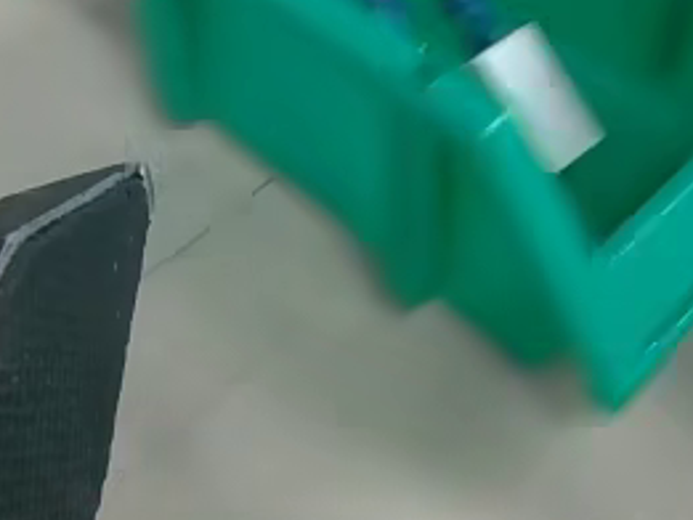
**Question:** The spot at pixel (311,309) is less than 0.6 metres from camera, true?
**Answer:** yep

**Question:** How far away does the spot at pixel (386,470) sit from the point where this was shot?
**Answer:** 22.6 centimetres

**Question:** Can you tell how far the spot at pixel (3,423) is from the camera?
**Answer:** 7.2 centimetres

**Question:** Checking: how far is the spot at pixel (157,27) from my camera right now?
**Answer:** 27.3 centimetres

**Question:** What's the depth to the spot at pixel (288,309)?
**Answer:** 25.4 centimetres

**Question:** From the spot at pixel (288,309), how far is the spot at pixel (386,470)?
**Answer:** 4.8 centimetres

